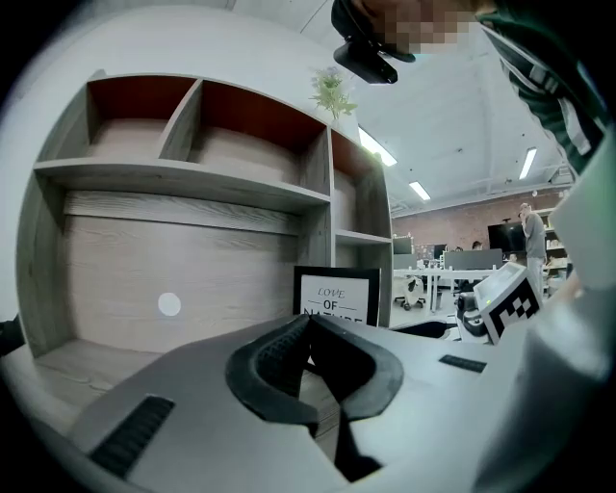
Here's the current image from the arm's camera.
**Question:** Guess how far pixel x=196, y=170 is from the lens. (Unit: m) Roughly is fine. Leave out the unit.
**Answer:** 0.16

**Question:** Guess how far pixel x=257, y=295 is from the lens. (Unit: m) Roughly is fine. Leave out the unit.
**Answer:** 0.33

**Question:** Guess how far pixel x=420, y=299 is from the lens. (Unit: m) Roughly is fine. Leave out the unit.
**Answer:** 2.81

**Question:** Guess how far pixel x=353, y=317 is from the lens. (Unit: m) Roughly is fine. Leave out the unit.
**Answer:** 0.20

